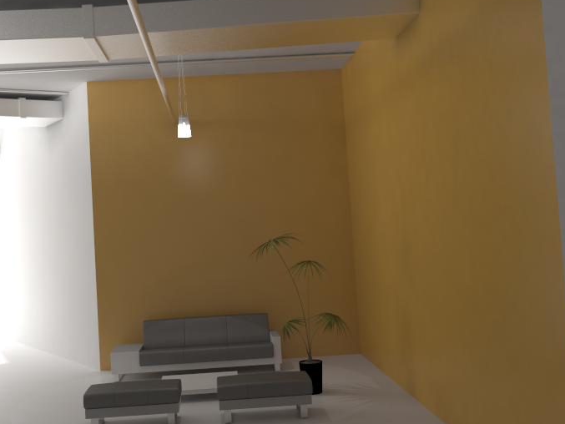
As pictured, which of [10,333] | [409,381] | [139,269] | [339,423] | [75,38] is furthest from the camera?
[10,333]

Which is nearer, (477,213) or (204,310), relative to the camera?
(477,213)

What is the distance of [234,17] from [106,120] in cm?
478

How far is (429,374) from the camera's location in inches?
313

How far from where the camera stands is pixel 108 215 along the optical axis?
11.4m

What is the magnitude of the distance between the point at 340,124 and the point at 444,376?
17.4ft

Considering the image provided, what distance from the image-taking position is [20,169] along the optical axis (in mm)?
14549

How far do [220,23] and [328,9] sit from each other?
1083 millimetres

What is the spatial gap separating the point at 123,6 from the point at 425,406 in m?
5.27

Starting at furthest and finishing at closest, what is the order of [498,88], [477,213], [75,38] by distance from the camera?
[75,38], [477,213], [498,88]

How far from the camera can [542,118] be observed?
4918 millimetres

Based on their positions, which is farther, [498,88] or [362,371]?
[362,371]

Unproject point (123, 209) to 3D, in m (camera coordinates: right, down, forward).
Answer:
(-2.47, -0.03, 11.42)

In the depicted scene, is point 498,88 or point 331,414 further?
point 331,414

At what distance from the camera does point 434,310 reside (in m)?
7.62

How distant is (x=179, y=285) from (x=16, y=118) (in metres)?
3.95

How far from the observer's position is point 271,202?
1164 centimetres

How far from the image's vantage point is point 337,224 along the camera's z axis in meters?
11.7

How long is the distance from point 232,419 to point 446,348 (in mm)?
2423

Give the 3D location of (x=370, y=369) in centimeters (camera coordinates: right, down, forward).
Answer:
(122, 218, 1043)

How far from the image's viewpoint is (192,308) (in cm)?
1148

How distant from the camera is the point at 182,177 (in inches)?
454

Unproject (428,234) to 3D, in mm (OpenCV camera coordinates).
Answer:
(1482, 231, 7647)
